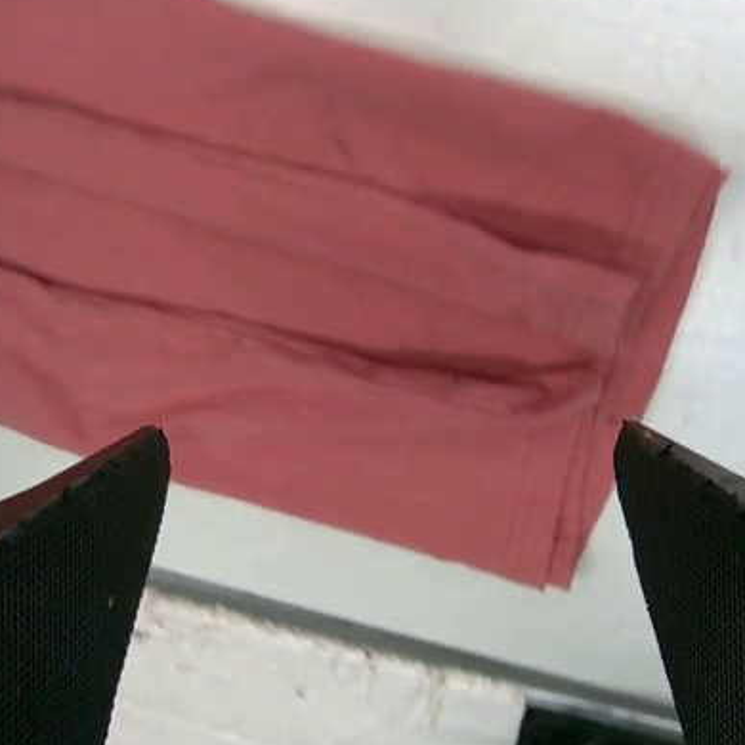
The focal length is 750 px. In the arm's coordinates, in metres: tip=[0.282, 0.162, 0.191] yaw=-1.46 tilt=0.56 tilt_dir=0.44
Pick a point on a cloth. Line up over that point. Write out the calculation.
Cloth: pixel (92, 199)
Going straight down, the gripper lands at: (485, 230)
Offset right in the image ≈ -0.185 m
Offset up in the image ≈ 0.007 m
Image right, in the arm's axes = (cos(yaw), sin(yaw)) = (cos(-1.46), sin(-1.46)) = (0.111, -0.994)
Image up, in the arm's axes = (-sin(yaw), cos(yaw)) = (0.994, 0.111)
Move = offset right × image right + offset up × image up = -0.185 × (0.111, -0.994) + 0.007 × (0.994, 0.111) = (-0.014, 0.185) m
Target = tip + move = (0.282, 0.162) + (-0.014, 0.185) = (0.268, 0.347) m
Length of the move = √((-0.014)² + 0.185²) = 0.186 m
Already lined up (within 0.02 m)? 0.186 ≥ 0.02, so no
